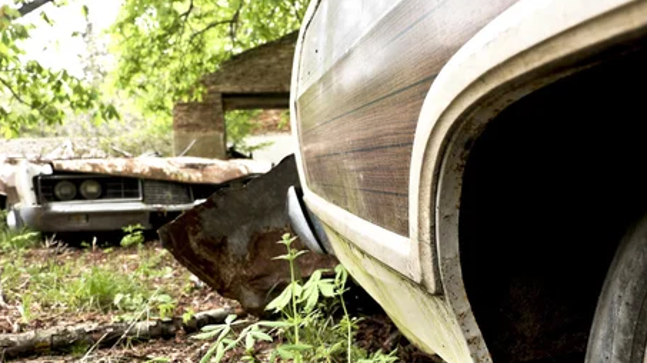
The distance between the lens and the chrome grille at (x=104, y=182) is 4.02 m.
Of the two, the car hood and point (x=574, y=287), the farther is the car hood.
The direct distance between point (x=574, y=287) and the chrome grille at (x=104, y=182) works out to 3.48 m.
